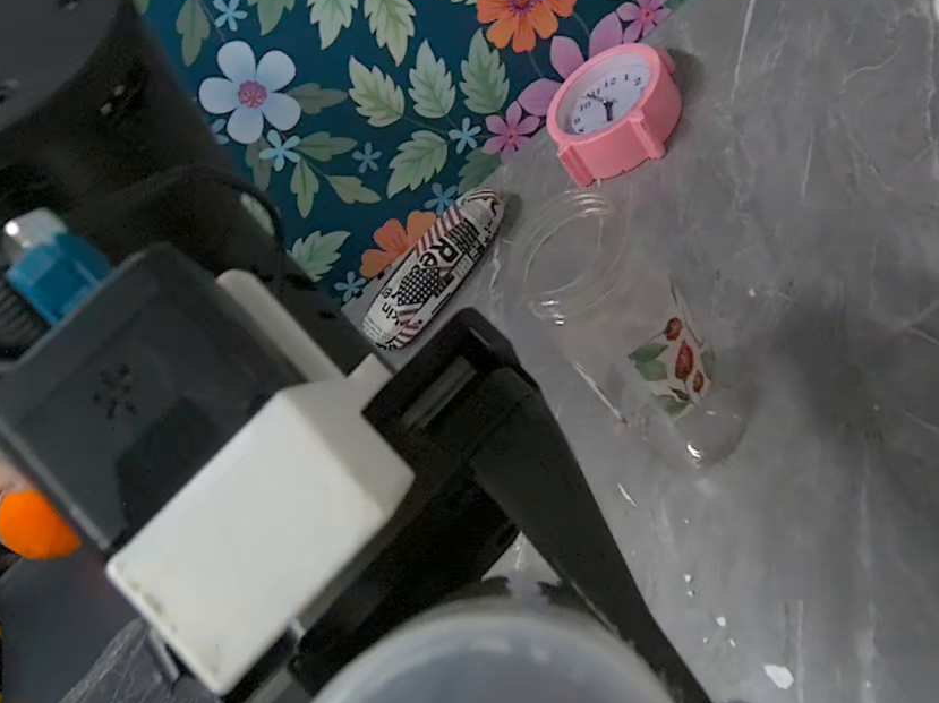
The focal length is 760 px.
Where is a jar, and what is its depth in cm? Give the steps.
Pixel: (608, 300)
Edge pixels: (578, 370), (680, 293)
Apparent span = sqrt((680 - 578)^2 + (370 - 293)^2) = 128 px
True span ≈ 6.1 cm
Distance from the camera = focal length * true span / apparent span = 760 * 6.1 / 128 = 36.2 cm
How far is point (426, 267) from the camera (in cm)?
64.6
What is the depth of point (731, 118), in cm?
59.3
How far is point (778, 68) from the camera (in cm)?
59.6
